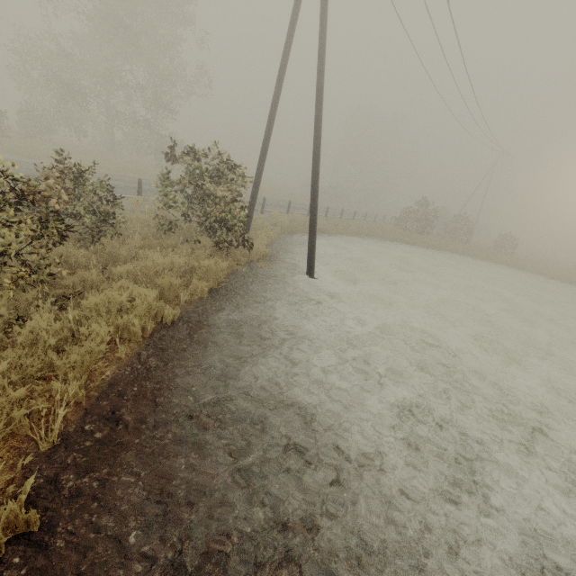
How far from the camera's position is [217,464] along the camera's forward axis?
122 inches

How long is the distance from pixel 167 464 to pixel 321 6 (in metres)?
11.5

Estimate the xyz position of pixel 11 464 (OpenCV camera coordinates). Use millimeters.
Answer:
(-2491, 1592, 2592)

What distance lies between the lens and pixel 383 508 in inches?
124

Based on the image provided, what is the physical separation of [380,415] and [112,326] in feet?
14.2

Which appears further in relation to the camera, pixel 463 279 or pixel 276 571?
pixel 463 279

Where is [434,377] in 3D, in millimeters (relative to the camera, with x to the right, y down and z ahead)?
(3041, 1862, 5988)

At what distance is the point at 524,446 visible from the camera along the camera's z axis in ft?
15.5

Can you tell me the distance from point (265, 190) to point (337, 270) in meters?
26.4

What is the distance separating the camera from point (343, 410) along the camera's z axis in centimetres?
437

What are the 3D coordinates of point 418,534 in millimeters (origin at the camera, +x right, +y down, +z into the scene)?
(1353, 2561, 2996)

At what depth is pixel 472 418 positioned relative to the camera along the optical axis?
5.07 m

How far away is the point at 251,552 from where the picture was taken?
8.13 ft

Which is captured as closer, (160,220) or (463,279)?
(160,220)

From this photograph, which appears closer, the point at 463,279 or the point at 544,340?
the point at 544,340

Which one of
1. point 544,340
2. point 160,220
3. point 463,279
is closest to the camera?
point 160,220

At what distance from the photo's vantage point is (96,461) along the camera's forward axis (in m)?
2.81

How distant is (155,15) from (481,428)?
31.7 m

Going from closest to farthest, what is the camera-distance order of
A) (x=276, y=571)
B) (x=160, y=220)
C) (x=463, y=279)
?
1. (x=276, y=571)
2. (x=160, y=220)
3. (x=463, y=279)

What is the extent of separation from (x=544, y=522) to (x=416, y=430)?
163cm

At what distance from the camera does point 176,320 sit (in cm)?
535

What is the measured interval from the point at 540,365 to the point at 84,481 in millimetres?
10410

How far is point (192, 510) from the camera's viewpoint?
104 inches
